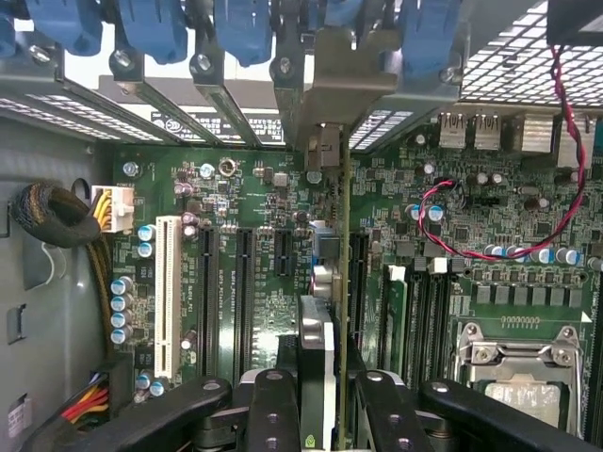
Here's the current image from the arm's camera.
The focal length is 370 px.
Query: I need to know: is point <23, 59> nearer the camera than point <134, 240> is?
Result: yep
Query: Give me the depth of the motherboard located at <244, 198>. In mm, please. No need to be exact.
Result: approx. 205 millimeters
Query: Distance of point <551, 421> from the lens? In mm, please. No need to be exact.
Result: approx. 207 millimeters
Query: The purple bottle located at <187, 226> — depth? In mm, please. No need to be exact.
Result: can't see any purple bottle
